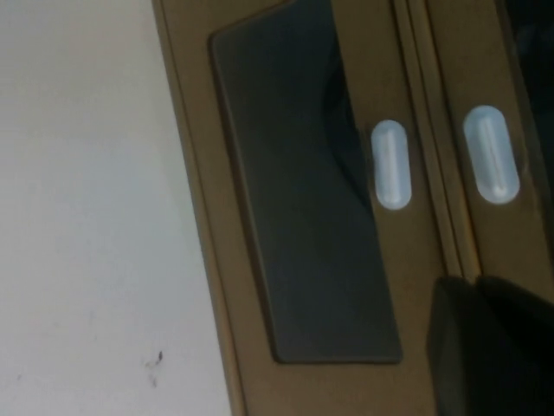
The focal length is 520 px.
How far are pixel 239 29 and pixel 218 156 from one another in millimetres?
67

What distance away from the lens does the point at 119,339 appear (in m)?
0.251

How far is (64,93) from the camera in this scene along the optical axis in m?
0.251

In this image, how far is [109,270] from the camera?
0.832 feet

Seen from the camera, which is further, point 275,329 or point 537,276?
point 275,329

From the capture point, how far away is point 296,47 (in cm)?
25.9

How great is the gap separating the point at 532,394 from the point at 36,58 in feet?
0.796

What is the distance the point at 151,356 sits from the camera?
0.265m

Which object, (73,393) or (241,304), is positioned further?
(241,304)

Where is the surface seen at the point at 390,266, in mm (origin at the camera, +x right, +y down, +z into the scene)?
(56, 24, 242)

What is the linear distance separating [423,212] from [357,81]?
0.222ft

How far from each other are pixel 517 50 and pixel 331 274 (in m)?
0.128

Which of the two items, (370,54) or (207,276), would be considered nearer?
(370,54)

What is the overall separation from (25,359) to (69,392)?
0.026 meters

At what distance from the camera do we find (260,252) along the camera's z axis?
28.0 centimetres

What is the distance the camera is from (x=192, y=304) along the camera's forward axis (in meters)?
0.295

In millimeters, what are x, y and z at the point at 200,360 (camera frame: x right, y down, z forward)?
(-39, 82, 293)

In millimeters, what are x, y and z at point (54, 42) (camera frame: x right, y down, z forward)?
(-103, -81, 251)

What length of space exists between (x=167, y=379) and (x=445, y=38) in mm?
209

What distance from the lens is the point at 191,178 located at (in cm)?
29.4

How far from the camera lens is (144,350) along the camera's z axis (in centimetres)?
26.2
